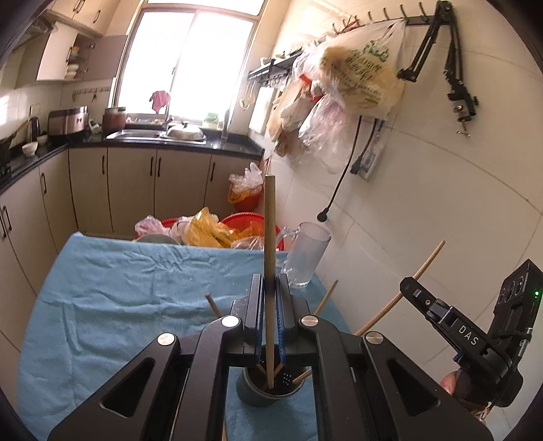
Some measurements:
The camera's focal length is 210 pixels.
[INFO] the point at (265, 51) to the point at (110, 312) depth separation: 42 in
[INFO] depth of the point at (118, 119): 46 in
[INFO] farther target (the point at (253, 113), the point at (283, 282)): the point at (253, 113)
[INFO] the point at (301, 308) z-depth: 3 in
[INFO] estimated depth of the point at (255, 160): 54 in
[INFO] dist the point at (253, 113) to the point at (110, 312): 65 in
[INFO] line length the point at (255, 160) to the point at (118, 119): 46 in
